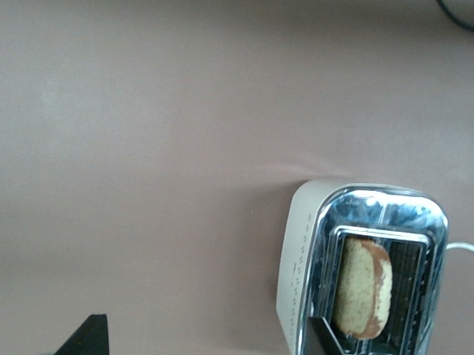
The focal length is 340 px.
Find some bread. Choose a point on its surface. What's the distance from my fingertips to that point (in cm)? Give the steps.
Where the fingertips would meet: at (210, 324), depth ≈ 16.4 cm
Bread: at (363, 296), depth ≈ 34.6 cm
Ahead = object depth − fingertip depth = 34.6 − 16.4 = 18.2 cm
Right of the fingertips ≈ 14.5 cm
Down from the fingertips ≈ 3.8 cm
Total distance = √(ahead² + right² + down²) = √(18.2² + 14.5² + 3.8²) = 23.6 cm
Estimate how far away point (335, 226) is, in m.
0.365
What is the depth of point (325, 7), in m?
0.511
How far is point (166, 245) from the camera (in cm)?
54.7
